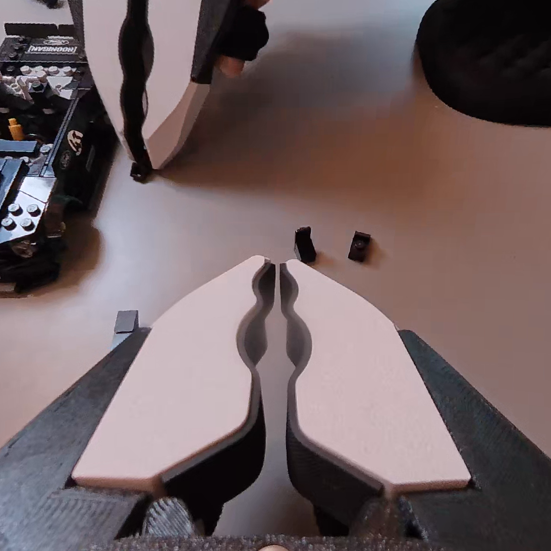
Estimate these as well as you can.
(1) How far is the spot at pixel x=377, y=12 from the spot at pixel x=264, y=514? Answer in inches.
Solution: Approx. 13.5 inches.
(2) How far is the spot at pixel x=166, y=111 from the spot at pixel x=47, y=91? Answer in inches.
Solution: Approx. 2.7 inches.
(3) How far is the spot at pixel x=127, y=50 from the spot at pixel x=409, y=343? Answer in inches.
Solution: Approx. 7.7 inches.
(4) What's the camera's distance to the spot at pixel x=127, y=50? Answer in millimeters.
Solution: Approx. 204 millimeters.
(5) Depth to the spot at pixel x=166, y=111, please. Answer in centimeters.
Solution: Approx. 20.2 centimeters.
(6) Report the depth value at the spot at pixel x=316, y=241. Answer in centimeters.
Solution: Approx. 20.6 centimeters.
